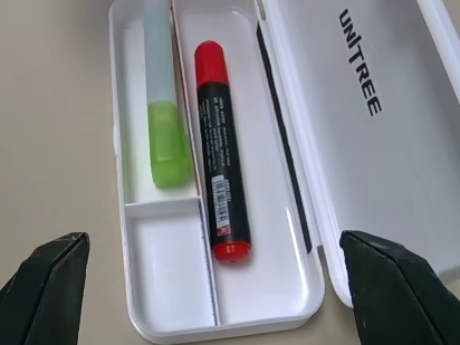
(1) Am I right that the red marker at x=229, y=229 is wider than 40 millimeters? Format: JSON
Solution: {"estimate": false}
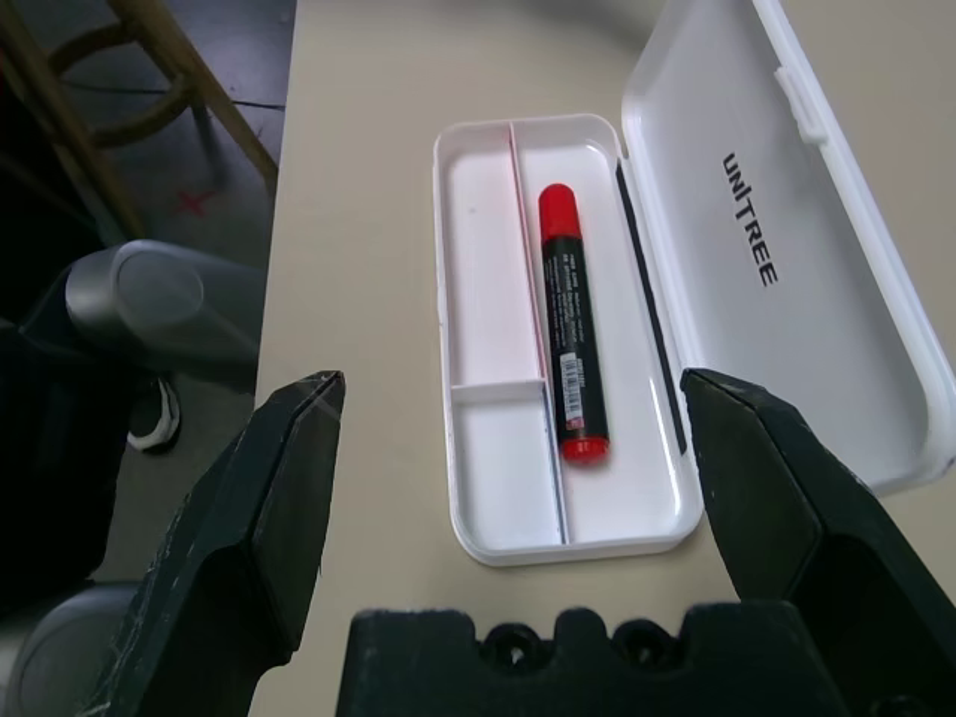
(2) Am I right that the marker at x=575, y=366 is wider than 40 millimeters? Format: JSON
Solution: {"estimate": false}
